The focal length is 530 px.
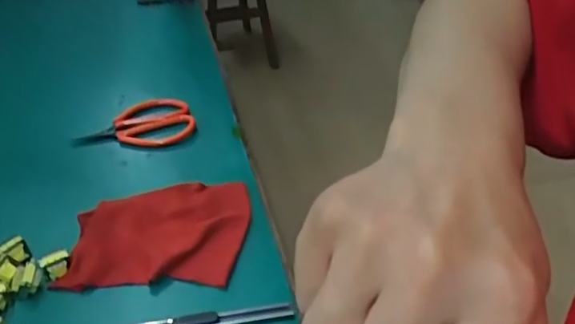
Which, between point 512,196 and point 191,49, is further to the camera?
point 191,49

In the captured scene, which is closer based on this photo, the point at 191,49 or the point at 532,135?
the point at 532,135

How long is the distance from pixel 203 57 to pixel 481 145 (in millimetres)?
487

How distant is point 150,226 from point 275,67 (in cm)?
177.6

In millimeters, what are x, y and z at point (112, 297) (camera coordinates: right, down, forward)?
(-124, 95, 378)

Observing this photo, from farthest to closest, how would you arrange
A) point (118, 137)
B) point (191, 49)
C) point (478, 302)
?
point (191, 49) → point (118, 137) → point (478, 302)

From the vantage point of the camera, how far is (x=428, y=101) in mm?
227

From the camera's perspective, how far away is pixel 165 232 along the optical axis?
16.25 inches

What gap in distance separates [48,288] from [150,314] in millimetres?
75

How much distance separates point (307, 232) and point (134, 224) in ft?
0.837

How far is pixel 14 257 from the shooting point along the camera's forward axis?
38.3 cm

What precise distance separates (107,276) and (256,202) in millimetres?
134

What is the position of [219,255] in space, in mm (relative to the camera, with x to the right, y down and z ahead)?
(-51, 70, 400)

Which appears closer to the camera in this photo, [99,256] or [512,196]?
[512,196]

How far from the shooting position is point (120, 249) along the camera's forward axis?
39.3cm

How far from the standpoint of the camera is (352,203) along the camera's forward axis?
18.3 cm

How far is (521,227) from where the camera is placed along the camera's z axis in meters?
0.174

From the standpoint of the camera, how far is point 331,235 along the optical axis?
184mm

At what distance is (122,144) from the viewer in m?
0.502

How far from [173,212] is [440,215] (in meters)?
0.294

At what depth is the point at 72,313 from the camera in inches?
14.53

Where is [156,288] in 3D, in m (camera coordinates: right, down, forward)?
(-0.093, 0.090, 0.381)

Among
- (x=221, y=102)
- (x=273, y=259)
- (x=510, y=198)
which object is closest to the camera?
(x=510, y=198)
